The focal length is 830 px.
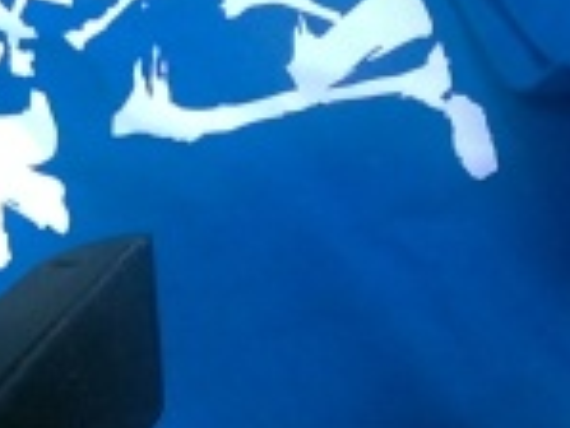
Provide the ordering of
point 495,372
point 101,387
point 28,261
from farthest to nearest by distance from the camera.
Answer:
point 28,261 → point 495,372 → point 101,387

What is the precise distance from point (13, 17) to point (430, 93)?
0.087 meters

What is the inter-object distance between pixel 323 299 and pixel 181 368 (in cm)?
2.9

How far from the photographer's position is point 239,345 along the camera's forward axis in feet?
0.512

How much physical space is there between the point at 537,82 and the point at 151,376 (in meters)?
0.093

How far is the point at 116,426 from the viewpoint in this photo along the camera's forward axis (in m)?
0.088

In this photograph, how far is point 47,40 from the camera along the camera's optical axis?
0.177 meters

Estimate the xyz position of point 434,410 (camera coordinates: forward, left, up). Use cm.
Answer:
(14.7, -2.7, -3.5)

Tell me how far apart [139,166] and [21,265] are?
0.095 feet

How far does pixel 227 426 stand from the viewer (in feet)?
0.501

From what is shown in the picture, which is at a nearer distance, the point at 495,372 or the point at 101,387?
the point at 101,387

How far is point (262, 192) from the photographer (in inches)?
6.40

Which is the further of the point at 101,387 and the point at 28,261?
the point at 28,261

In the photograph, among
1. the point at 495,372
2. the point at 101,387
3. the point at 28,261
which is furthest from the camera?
the point at 28,261

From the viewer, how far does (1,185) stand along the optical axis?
0.171 metres

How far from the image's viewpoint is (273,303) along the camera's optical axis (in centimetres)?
15.7

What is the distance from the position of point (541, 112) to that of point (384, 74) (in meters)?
0.032

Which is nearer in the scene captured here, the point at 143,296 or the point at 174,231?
the point at 143,296

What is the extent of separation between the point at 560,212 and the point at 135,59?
0.294 feet

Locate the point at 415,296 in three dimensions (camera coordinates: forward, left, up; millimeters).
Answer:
(152, -24, -15)

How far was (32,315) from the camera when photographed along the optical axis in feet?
0.261

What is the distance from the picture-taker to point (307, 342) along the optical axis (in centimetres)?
15.4

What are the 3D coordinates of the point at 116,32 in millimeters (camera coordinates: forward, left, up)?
(176, 33, 37)
